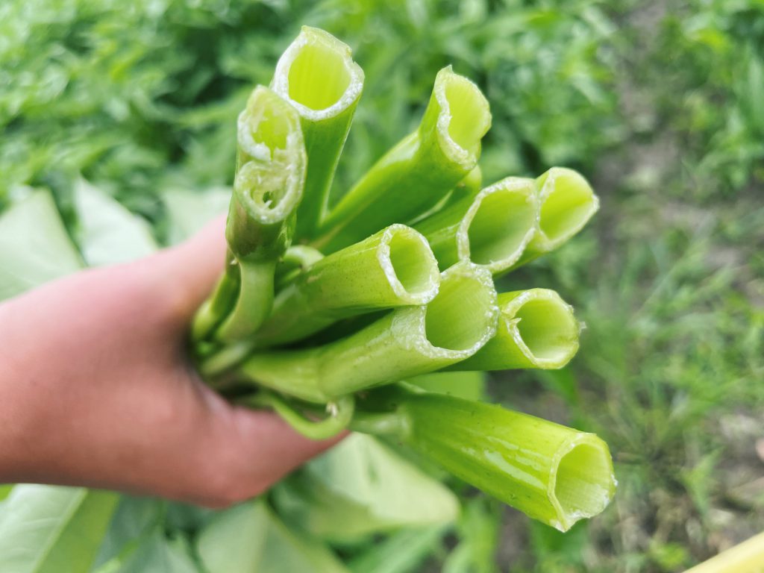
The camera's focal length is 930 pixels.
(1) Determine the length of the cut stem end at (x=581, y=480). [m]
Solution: approx. 0.024 metres
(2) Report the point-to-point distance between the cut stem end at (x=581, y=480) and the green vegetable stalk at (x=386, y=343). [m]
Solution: approx. 0.059 metres
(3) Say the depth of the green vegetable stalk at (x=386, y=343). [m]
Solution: approx. 0.232 metres
